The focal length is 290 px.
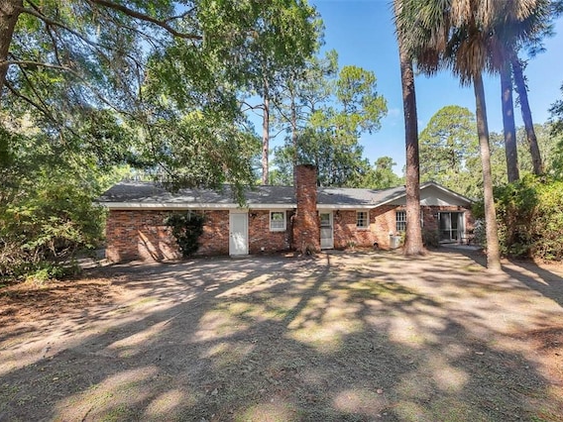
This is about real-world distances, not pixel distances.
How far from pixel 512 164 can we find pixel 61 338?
49.5 ft

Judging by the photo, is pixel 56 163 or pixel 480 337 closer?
pixel 480 337

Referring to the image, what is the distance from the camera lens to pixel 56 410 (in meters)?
2.44

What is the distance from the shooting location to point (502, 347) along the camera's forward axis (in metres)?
3.34

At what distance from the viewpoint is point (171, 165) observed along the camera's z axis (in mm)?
8604

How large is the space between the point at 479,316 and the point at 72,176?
14575 millimetres

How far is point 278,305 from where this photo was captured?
5.31 meters

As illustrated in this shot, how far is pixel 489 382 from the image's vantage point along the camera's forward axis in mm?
2618

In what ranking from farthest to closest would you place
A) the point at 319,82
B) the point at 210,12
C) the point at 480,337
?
the point at 319,82, the point at 210,12, the point at 480,337

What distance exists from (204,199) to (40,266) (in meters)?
6.48

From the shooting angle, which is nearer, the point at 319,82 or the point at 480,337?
the point at 480,337

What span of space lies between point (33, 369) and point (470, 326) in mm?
5433

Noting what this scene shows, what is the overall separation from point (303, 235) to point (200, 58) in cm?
768

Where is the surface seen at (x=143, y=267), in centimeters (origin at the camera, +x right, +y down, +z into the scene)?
(-475, 197, 1005)

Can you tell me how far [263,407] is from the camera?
2.39m

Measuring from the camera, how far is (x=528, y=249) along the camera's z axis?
30.1 feet

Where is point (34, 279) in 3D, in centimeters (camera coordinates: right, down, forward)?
(-558, 156, 667)

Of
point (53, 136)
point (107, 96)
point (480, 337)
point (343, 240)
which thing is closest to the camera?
point (480, 337)

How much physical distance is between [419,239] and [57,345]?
1132 cm

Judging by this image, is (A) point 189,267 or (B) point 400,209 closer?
(A) point 189,267

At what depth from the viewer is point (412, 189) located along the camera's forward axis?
11.2 m

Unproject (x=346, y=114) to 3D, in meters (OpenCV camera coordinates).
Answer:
(5.78, -8.53, 25.12)

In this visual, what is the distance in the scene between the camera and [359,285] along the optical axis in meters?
6.69
